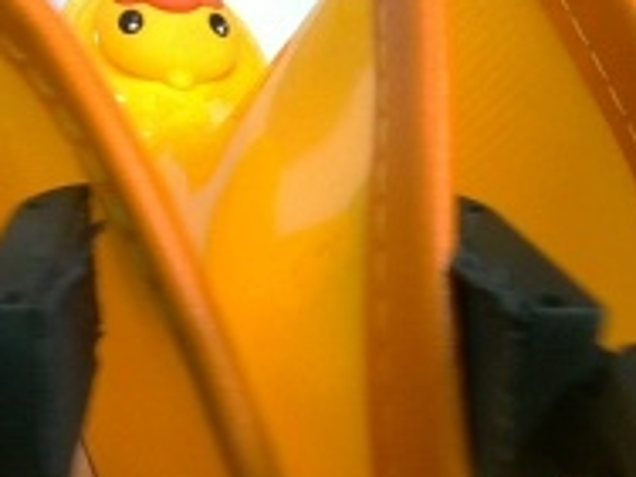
the depth at the surface at (563, 353)? Answer in a sentence. Answer: From the viewpoint of this photo, the surface at (563, 353) is 8.2 centimetres away.
Tell me the distance from the viewpoint to the surface at (279, 21). Answer in a sentence. Answer: The camera depth at the surface at (279, 21) is 31.0 centimetres.
Okay, the surface at (197, 150) versus the surface at (421, 252): which one's closer to the camera? Answer in a sentence. Answer: Between the surface at (421, 252) and the surface at (197, 150), the nearer to the camera turns out to be the surface at (421, 252).
